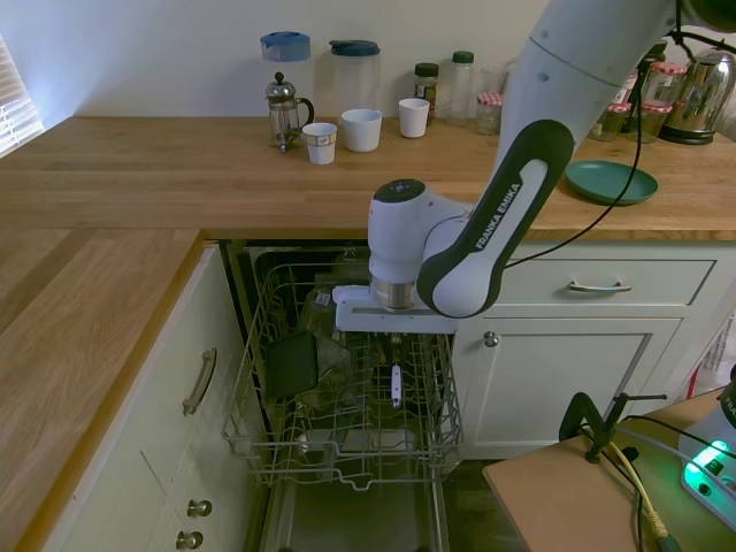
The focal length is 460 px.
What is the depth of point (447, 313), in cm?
56.3
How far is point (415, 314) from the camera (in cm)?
72.4
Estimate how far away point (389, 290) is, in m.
0.664
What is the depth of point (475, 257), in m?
0.523
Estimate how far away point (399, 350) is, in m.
0.782
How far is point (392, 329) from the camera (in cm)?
74.4
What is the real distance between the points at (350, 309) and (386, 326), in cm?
6.7
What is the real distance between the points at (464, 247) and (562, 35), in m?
0.230
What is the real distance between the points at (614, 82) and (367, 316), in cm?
45.2
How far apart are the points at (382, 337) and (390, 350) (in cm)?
3.3
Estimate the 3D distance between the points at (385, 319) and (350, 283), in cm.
8.3
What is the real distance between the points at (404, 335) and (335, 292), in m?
0.138
